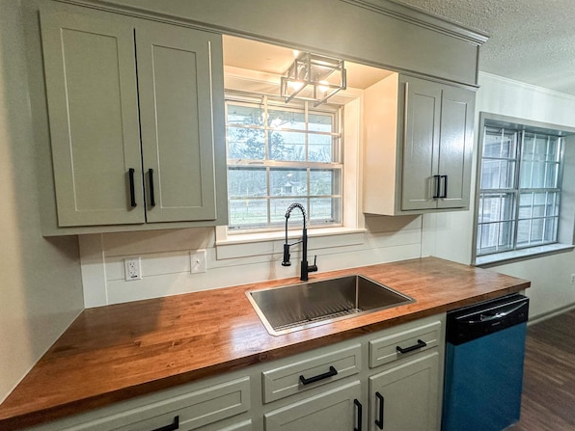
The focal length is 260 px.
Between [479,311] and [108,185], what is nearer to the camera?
[108,185]

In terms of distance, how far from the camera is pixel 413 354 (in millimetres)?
1291

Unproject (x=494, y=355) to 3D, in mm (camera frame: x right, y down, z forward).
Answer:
(1141, 771, 1464)

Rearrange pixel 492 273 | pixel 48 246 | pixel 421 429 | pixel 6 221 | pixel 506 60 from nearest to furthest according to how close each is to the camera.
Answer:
1. pixel 6 221
2. pixel 48 246
3. pixel 421 429
4. pixel 492 273
5. pixel 506 60

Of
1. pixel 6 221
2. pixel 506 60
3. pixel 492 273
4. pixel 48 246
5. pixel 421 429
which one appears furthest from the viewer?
pixel 506 60

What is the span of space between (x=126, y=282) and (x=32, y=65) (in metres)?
1.01

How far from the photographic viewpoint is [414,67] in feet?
5.25

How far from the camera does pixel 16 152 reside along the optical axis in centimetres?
85

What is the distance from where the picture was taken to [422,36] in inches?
63.1

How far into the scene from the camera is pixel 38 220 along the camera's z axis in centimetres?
94

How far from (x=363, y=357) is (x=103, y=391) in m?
0.97

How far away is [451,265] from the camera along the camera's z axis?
200 cm

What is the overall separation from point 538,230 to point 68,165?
15.2 feet

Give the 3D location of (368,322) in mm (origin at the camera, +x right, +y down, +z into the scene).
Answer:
(353, 470, 1155)

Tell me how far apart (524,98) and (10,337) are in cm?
409

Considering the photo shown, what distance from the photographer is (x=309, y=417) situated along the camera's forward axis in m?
1.05

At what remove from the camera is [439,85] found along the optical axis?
1701mm

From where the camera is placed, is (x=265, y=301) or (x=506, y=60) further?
(x=506, y=60)

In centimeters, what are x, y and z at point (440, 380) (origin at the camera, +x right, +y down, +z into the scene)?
(80, 86, 139)

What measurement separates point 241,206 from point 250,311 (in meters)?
0.73

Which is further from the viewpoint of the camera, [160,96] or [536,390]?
[536,390]

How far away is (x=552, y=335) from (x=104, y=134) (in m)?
4.22

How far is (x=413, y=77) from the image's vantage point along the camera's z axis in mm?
1615
